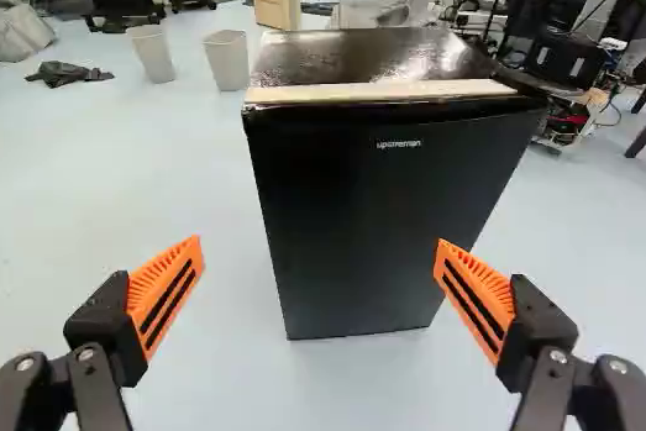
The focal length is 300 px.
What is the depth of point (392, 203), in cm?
56.6
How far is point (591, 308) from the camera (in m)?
1.01
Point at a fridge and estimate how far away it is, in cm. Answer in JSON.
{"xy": [373, 222], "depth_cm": 59.8}
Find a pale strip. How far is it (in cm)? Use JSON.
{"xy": [378, 92], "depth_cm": 47.5}
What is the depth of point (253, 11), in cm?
454.5
